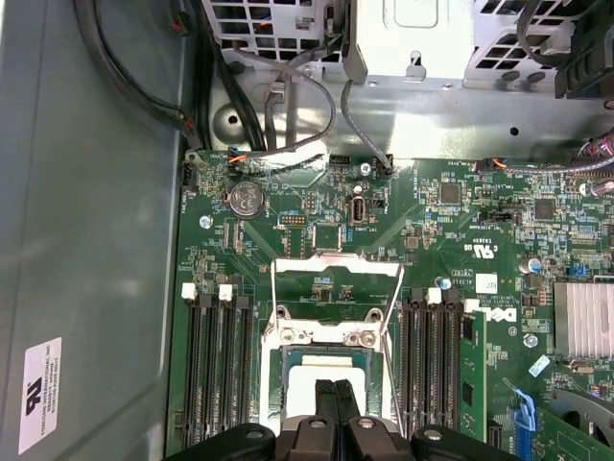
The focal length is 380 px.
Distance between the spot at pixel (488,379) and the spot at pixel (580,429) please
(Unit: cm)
5.0 centimeters

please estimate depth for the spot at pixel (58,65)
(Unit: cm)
11.7 centimeters

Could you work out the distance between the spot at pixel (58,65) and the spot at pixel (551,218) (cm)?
25.5 centimeters

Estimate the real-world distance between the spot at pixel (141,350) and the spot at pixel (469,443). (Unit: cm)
15.5 centimeters

